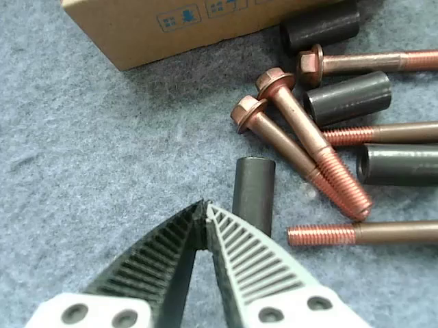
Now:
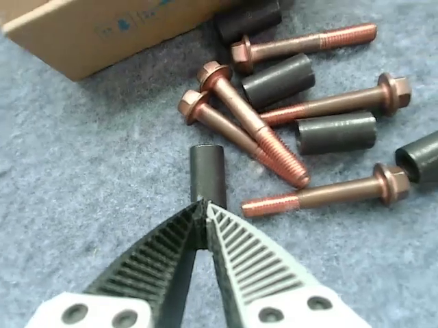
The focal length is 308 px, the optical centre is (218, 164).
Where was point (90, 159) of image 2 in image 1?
[124, 156]
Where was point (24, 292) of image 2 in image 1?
[31, 294]
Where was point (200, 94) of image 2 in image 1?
[259, 102]
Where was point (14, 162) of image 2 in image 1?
[44, 148]
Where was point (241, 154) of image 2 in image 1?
[293, 174]
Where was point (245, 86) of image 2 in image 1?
[311, 99]
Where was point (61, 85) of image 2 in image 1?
[106, 73]
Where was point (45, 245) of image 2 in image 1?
[61, 244]
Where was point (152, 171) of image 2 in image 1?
[190, 179]
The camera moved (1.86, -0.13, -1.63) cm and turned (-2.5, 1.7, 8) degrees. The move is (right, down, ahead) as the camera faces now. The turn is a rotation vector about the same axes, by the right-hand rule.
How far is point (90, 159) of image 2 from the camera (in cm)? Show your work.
Match in image 1: (124, 156)
Lens distortion: small
With the camera's turn undone = (124, 156) rotated by (2.5, -1.7, -8) degrees = (113, 156)
Parallax in x = 113 - 90 = 23 px
Pixels from centre = 113 - 218 = -105 px
Depth = (focal length * move right - pixels from centre * move ahead) / parallax = (308 * 1.86 - (-105) * (-1.63)) / 23 = (572.88 - 171.15) / 23 = 401.73 / 23 = 17.5 cm
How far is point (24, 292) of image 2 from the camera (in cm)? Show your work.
Match in image 1: (31, 294)
Lens distortion: small
With the camera's turn undone = (31, 294) rotated by (2.5, -1.7, -8) degrees = (41, 306)
Parallax in x = 41 - 24 = 17 px
Pixels from centre = 41 - 218 = -177 px
Depth = (focal length * move right - pixels from centre * move ahead) / parallax = (308 * 1.86 - (-177) * (-1.63)) / 17 = (572.88 - 288.51) / 17 = 284.37 / 17 = 16.7 cm
